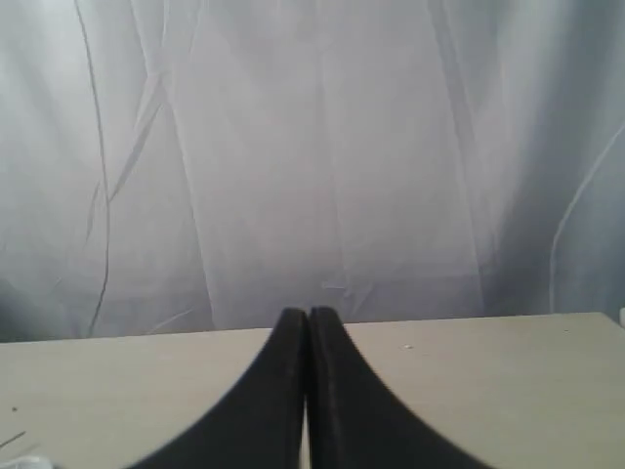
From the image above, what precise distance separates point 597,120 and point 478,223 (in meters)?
0.23

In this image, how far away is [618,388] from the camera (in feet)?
1.69

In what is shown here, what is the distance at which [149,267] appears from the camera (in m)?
0.87

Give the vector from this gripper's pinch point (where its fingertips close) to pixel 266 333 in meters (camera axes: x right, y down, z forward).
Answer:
(-0.065, 0.143, 0.583)

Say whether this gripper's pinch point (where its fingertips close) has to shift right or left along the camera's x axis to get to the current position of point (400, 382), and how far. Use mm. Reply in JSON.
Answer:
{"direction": "right", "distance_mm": 103}

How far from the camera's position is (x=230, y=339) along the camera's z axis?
69.6 centimetres

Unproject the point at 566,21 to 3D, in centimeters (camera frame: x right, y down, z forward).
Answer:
(37.1, -27.9, 70.5)

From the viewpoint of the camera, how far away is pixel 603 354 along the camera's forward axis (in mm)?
585

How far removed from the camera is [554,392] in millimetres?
517

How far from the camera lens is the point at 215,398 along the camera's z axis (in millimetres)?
551

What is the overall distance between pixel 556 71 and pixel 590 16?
86mm

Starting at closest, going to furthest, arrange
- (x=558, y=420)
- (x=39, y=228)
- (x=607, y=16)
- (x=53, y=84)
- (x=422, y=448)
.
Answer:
(x=422, y=448) < (x=558, y=420) < (x=607, y=16) < (x=53, y=84) < (x=39, y=228)

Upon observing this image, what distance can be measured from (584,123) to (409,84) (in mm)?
275

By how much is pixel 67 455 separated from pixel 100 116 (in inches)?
20.50

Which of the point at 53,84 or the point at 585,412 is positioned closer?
the point at 585,412

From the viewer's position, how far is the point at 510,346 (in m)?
0.62

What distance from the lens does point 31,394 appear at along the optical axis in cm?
58.8

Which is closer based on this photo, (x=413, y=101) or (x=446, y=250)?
(x=413, y=101)

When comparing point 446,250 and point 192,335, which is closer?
point 192,335

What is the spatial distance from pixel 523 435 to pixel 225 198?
21.80 inches

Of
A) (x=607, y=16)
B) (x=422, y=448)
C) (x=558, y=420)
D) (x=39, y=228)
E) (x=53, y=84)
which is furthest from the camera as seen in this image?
(x=39, y=228)

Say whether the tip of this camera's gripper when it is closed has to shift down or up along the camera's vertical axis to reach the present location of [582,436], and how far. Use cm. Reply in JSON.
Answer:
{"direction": "down", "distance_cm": 17.3}

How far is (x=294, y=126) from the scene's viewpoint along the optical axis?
2.542ft

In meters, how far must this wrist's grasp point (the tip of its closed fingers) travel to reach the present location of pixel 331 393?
0.04

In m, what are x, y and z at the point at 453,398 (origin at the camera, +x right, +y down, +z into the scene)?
(0.153, 0.197, 0.520)

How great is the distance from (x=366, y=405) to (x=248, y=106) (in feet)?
2.40

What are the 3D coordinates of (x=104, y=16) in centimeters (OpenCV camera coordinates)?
(-31.6, -30.4, 74.6)
